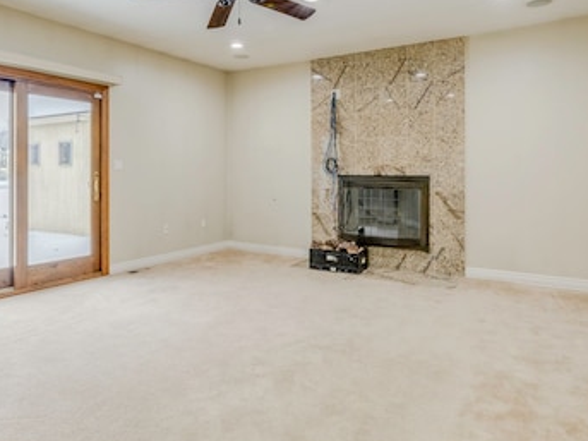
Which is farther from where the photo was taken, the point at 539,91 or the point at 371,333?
the point at 539,91

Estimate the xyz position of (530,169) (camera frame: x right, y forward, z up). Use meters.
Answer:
(2.53, 5.18, 0.58)

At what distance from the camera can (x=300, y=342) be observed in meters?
3.45

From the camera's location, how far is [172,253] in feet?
20.5

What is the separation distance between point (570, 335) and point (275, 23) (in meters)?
3.75

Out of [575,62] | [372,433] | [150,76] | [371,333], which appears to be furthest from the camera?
[150,76]

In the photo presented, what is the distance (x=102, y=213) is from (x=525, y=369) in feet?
14.4

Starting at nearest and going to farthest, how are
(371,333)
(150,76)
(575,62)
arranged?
(371,333), (575,62), (150,76)

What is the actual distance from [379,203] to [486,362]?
309 centimetres

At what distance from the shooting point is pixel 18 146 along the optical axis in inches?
172

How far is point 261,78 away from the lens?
6783 millimetres

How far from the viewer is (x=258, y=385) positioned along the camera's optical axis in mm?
2771

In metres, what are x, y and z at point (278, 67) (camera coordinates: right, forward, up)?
(-0.24, 6.62, 2.25)

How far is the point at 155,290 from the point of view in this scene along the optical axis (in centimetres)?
474

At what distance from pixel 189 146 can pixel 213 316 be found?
3.19m

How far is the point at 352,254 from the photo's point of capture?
5.63 metres

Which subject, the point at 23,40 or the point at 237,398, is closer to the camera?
the point at 237,398

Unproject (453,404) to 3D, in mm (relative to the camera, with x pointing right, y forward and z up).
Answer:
(825, 2648, -943)

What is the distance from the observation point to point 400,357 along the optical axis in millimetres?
3227

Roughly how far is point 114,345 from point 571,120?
483 centimetres

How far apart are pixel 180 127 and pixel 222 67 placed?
123 cm

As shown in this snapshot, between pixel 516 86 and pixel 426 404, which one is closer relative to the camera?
pixel 426 404

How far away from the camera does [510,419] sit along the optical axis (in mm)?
2505
